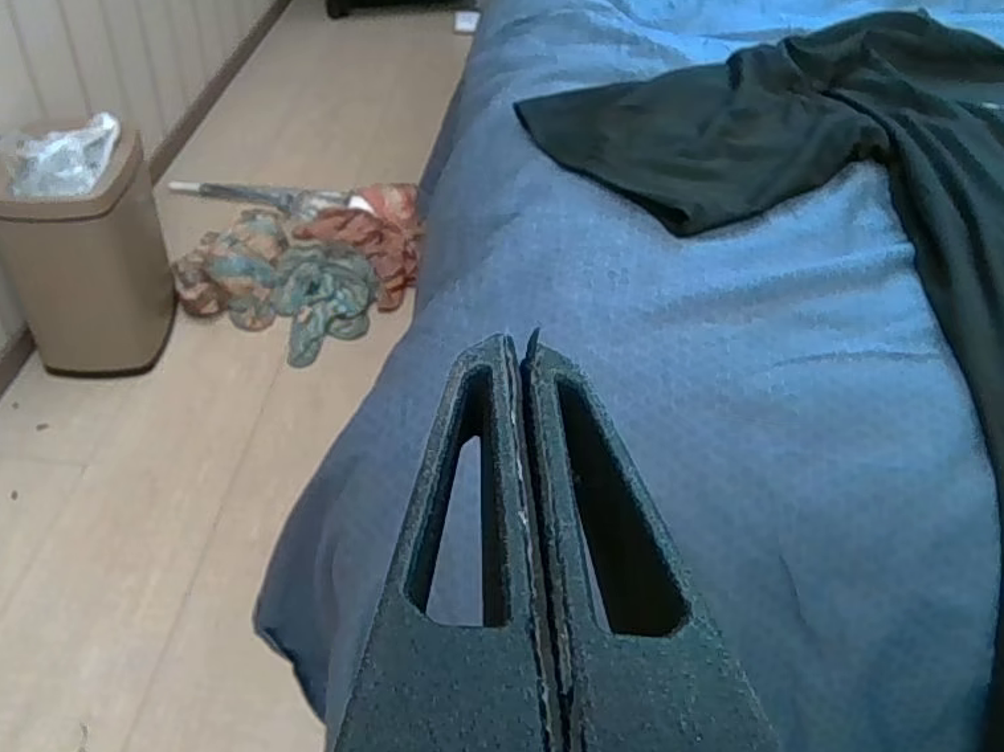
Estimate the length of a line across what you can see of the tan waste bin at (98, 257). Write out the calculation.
True span ≈ 23.2 cm
Edge pixels: (10, 282), (165, 239)
Span in the image = √((165 - 10)² + (282 - 239)²) = 161 px
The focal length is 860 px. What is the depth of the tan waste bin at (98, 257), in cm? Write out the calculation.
Distance = focal length · true span / span in the image = 860 · 23.2 / 161 = 123.9 cm
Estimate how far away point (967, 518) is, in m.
0.372
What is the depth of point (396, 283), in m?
1.411
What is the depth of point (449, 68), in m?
2.090
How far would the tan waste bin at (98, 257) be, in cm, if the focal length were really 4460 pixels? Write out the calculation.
Distance = focal length · true span / span in the image = 4460 · 23.2 / 161 = 642.7 cm
